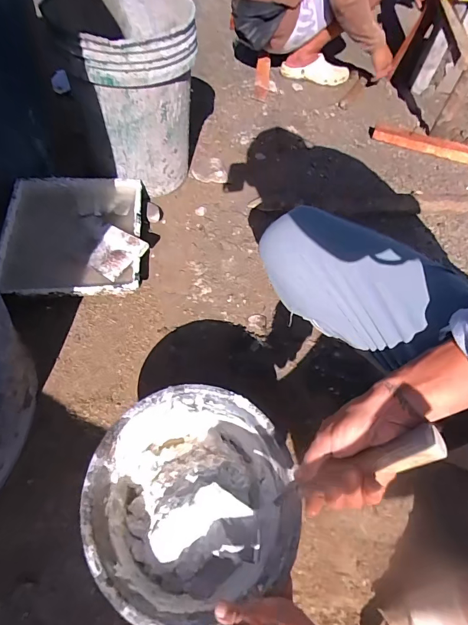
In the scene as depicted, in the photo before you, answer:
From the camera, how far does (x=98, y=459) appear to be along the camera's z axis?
0.501 m

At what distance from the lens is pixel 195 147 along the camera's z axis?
3.905ft

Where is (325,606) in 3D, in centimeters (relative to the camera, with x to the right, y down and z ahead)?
(12.6, 40.6, 55.8)

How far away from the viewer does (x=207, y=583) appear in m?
0.510

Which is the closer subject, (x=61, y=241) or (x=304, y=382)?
(x=304, y=382)

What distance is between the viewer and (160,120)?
836 mm

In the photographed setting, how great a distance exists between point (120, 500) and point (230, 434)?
0.587 feet

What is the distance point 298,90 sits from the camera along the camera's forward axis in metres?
1.510

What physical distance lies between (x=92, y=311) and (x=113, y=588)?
0.513m

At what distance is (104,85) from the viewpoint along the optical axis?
2.432ft

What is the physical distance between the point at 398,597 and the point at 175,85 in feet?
3.157

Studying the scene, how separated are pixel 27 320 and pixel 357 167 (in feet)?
3.320

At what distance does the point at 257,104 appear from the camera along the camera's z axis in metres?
1.376

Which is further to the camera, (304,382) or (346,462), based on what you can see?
(304,382)

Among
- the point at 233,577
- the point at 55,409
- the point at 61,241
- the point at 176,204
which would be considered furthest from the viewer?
the point at 176,204

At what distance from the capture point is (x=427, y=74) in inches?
69.78

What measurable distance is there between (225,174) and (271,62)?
0.857 m

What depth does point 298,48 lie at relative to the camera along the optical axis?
4.955 ft

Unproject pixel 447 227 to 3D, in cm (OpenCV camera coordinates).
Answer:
(57.5, -23.1, 104.6)

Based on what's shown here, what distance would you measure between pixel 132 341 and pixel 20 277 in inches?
10.49

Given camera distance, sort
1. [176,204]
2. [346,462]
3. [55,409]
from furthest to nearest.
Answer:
[176,204] → [55,409] → [346,462]

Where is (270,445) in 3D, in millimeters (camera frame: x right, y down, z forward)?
(47, 175, 524)

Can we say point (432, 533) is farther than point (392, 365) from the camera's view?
Yes
